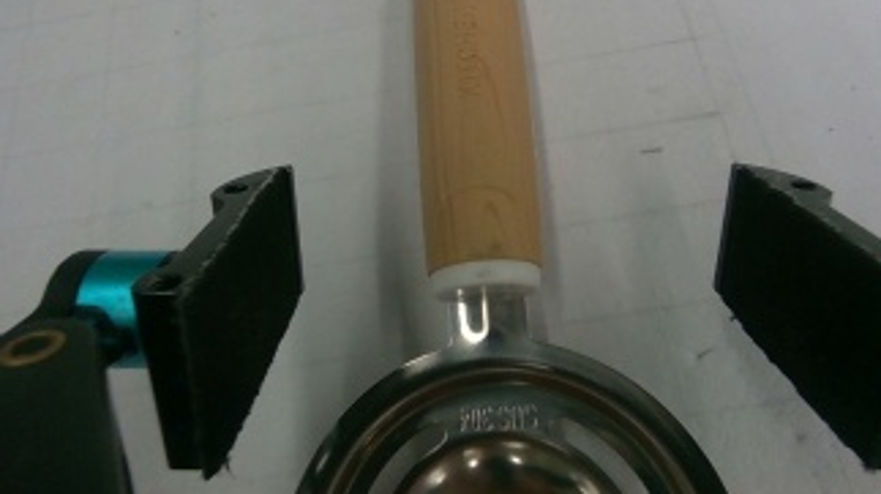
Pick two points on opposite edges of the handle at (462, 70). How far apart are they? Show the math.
Physical size ≈ 2.1 cm
Edge pixels: (418, 73), (525, 67)
Size in pixels = √((525 − 418)² + (73 − 67)²) = 107 px
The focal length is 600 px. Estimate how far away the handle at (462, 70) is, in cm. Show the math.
Distance = focal length × physical size / size in pixels = 600 × 2.1 / 107 = 11.8 cm
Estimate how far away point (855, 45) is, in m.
0.131
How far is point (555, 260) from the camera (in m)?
0.120
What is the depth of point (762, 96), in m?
0.129
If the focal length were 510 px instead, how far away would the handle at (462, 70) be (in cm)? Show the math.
Distance = focal length × physical size / size in pixels = 510 × 2.1 / 107 = 10.0 cm
